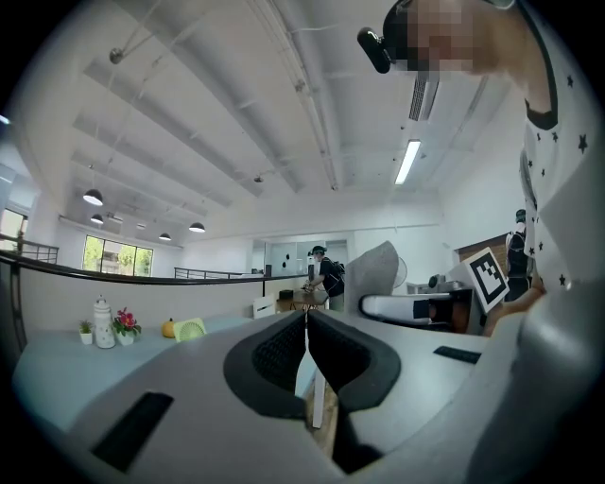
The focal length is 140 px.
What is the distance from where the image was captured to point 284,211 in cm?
446.0

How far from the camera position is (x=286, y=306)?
67.43 inches

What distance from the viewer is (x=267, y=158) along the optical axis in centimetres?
278.6

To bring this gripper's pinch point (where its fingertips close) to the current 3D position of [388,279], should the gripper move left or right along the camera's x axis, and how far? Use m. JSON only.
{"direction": "right", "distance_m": 0.099}

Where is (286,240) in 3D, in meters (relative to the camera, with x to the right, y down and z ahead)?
(-0.687, 0.039, 5.726)

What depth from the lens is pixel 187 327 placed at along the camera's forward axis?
377 millimetres

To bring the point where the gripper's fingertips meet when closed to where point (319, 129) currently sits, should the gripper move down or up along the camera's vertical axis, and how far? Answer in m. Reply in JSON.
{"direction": "up", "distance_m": 1.889}

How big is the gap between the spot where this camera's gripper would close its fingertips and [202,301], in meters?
1.030

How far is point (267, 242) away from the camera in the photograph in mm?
5754

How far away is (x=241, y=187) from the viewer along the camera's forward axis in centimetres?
419.9

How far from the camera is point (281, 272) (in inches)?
228.54

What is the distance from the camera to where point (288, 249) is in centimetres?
593.3

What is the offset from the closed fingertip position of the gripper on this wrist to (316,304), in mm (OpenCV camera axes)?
(142, 745, 1538)

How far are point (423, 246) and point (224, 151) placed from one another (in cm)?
533.8

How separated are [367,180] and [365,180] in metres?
0.053

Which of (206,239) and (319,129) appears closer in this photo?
(319,129)

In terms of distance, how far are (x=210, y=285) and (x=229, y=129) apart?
2.950 m

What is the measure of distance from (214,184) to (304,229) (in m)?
3.196

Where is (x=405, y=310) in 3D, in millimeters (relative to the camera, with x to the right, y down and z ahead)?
(104, 73, 120)

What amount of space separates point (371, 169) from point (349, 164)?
0.589m

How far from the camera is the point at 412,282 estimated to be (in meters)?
2.850

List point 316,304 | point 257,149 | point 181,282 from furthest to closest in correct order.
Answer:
point 257,149
point 316,304
point 181,282

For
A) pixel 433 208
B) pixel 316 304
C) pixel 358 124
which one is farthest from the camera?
pixel 433 208

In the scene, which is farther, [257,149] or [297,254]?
[297,254]

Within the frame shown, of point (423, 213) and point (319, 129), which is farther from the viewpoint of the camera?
point (423, 213)

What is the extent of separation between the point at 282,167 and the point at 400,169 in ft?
8.069

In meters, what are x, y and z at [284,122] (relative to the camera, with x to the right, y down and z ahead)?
(-0.356, -2.108, 2.128)
